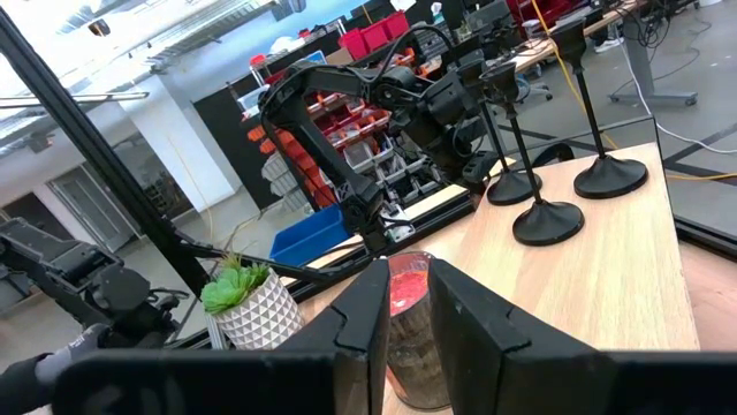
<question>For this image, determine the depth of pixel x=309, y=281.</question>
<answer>roughly 82.7 cm</answer>
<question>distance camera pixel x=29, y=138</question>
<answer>roughly 452.7 cm</answer>
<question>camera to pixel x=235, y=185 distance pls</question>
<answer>roughly 512.8 cm</answer>
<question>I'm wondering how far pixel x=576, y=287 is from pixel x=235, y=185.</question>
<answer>roughly 524.4 cm</answer>
